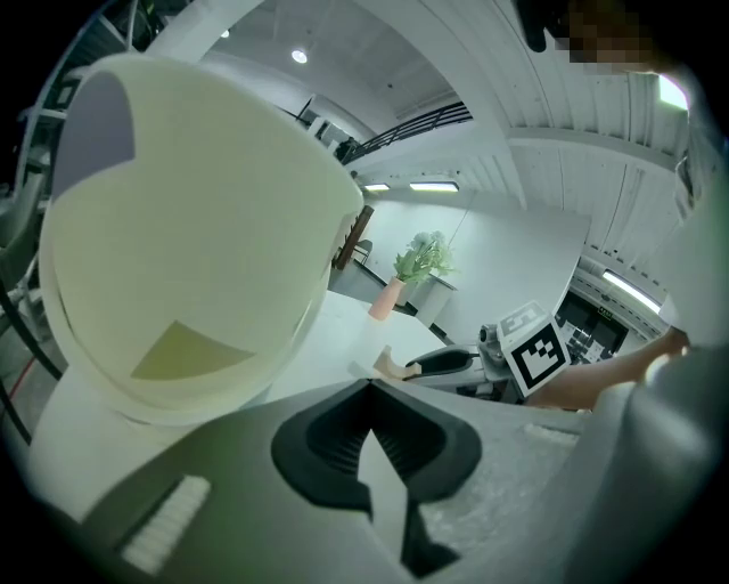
Query: How far does the camera sit from the point at x=427, y=165?
Result: approx. 258.7 centimetres
Query: What's nearer the camera in this picture, the point at x=283, y=406 or the point at x=369, y=384?
Result: the point at x=283, y=406
Query: Is it the point at x=493, y=188 or the point at x=399, y=291 that's farther from the camera?
Result: the point at x=493, y=188
Query: Length of the straight line joining the point at x=369, y=384 and the point at x=399, y=291?
Result: approx. 38.7 centimetres
Query: Quick check: how far is the point at x=285, y=374 from the point at x=283, y=406?
Result: approx. 13.5 centimetres
